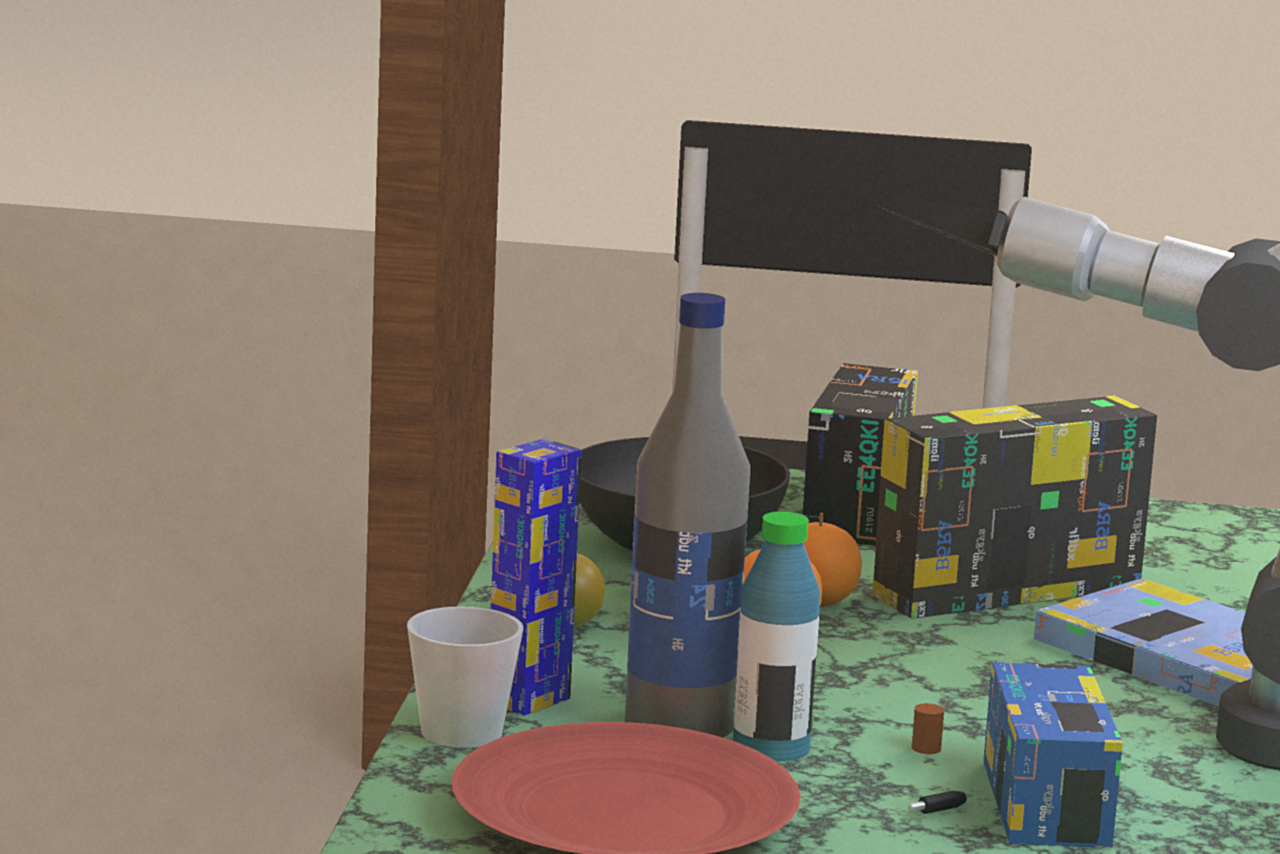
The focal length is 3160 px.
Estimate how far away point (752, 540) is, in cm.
257.1
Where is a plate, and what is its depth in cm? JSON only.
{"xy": [625, 789], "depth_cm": 204.7}
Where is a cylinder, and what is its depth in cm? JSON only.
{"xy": [927, 728], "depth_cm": 213.7}
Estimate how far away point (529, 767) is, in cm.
205.9
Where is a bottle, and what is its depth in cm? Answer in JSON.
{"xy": [689, 543], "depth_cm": 210.0}
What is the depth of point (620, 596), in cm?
242.3
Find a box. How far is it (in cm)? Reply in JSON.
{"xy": [537, 565], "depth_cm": 214.8}
